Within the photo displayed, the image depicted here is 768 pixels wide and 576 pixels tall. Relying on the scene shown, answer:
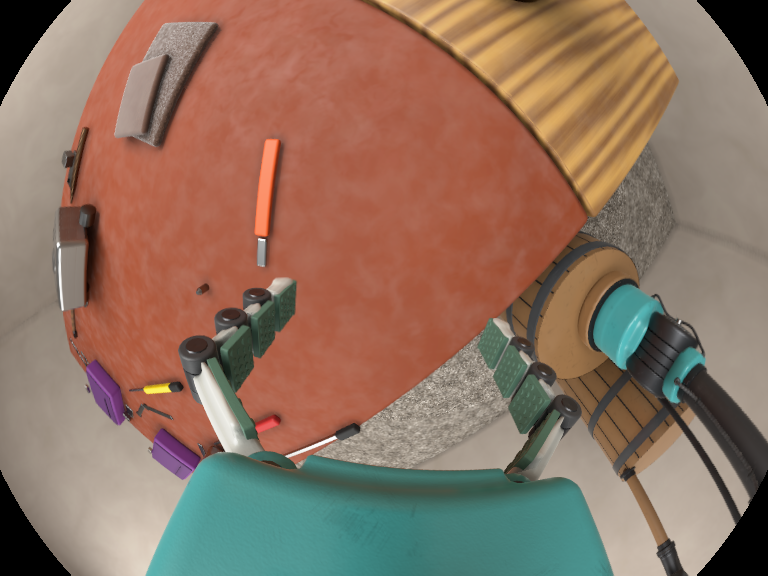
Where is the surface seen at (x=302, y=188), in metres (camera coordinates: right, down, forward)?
(-0.127, -0.155, 0.365)

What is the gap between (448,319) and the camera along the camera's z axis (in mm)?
443

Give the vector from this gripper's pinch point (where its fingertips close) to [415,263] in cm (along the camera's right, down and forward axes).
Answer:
(4.5, -5.6, 25.8)

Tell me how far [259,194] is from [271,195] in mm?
21

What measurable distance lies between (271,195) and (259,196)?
21 millimetres

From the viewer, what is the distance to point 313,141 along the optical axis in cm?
33.7

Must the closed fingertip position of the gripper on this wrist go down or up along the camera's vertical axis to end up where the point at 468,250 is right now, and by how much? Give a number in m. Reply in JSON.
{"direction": "up", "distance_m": 0.077}

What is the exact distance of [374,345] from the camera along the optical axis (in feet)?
1.532

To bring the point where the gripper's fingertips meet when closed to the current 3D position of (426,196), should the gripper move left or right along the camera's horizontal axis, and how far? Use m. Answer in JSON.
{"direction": "right", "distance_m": 0.059}

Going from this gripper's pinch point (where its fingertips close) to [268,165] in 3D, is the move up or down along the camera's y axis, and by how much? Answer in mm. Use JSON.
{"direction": "up", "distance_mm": 206}

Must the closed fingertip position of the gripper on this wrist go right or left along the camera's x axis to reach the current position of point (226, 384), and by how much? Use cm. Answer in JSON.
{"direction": "left", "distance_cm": 5.2}

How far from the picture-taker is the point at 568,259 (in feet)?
1.450

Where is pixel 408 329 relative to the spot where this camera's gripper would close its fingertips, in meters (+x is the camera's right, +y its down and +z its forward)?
(0.039, 0.058, 0.304)

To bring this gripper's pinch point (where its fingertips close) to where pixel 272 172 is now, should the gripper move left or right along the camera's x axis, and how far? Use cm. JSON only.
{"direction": "left", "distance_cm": 17.7}

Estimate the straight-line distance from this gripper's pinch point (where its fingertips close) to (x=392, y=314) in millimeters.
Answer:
295

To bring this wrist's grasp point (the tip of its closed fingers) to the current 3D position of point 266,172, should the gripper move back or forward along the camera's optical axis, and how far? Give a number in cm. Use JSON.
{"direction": "forward", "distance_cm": 19.3}

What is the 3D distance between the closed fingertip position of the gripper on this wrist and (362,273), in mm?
273

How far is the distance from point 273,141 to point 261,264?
206 millimetres

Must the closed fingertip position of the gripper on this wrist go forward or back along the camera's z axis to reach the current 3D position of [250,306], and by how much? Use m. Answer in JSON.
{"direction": "back", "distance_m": 0.042}

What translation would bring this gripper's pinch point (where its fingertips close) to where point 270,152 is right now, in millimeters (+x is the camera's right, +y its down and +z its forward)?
(-180, -225, 181)
